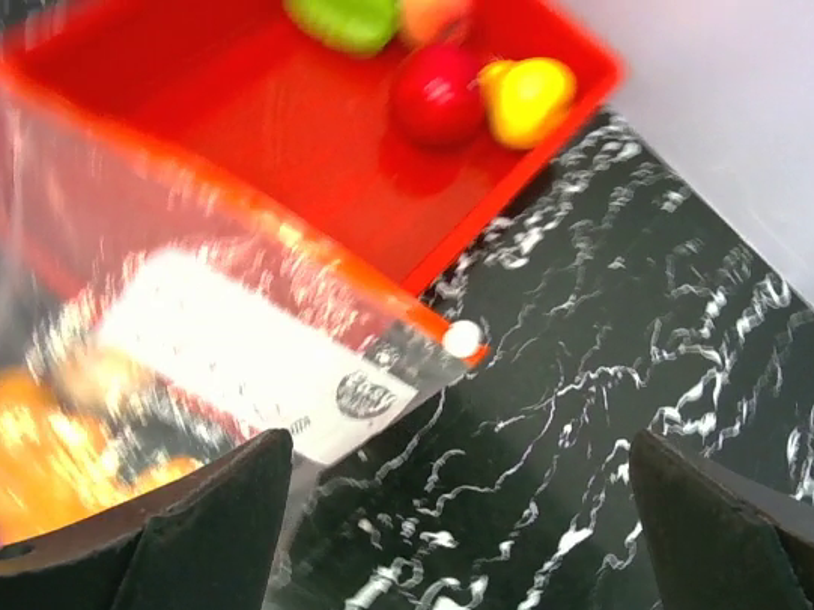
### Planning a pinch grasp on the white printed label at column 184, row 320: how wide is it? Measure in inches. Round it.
That'd be about 2in.

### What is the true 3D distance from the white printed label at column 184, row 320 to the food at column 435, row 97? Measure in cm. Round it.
It's about 28cm.

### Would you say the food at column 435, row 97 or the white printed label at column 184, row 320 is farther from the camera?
The food lies farther out.

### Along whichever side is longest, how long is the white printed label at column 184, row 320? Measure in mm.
It comes to about 134mm.

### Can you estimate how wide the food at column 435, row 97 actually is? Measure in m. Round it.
Looks like 0.07m.

